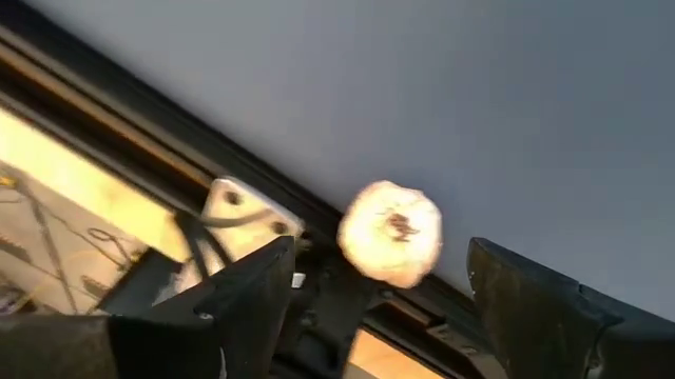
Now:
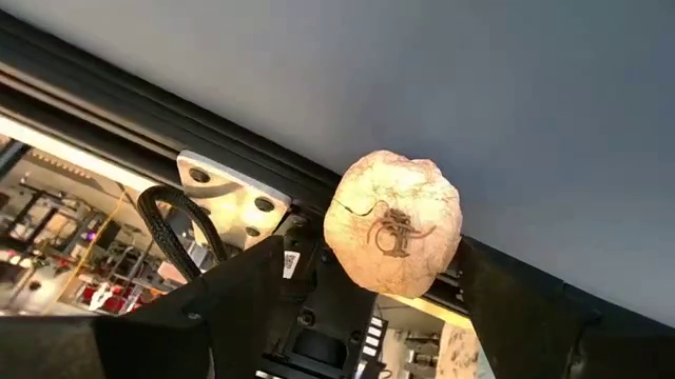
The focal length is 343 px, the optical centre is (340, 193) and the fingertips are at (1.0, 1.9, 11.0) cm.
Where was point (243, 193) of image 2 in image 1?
[266, 215]
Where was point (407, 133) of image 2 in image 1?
[404, 165]
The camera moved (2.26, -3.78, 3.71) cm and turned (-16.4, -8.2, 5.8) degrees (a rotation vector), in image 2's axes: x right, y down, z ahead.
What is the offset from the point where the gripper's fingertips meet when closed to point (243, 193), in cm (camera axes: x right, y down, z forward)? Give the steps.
Match in image 1: (266, 215)
Lens distortion: small
Without the rotation = (266, 215) rotated by (16.4, 8.2, -5.8) degrees = (313, 121)
Shift in y = 121 - 193 = -72 px
Pixels from centre = 121 - 193 = -72 px
Depth = (focal length × move down - pixels from centre × move ahead) / shift = (343 × (-3.78) - (-72) × 3.71) / (-72) = (-1296.54 - (-267.12)) / (-72) = -1029.42 / (-72) = 14.3 cm
Right of the camera = (x - centre x) × depth / focal length = (243 - 340) × 14.3 / 343 = -4.0 cm
Down from the camera = (y - centre y) × depth / focal length = (193 - 193) × 14.3 / 343 = 0.0 cm
From the fingertips = (right, down, depth) - fingertips = (-4.0, 0.0, 14.3) - (1.0, 1.9, 11.0) = (-5.0, -1.9, 3.3) cm
Would closing now pinch that exact spot? no
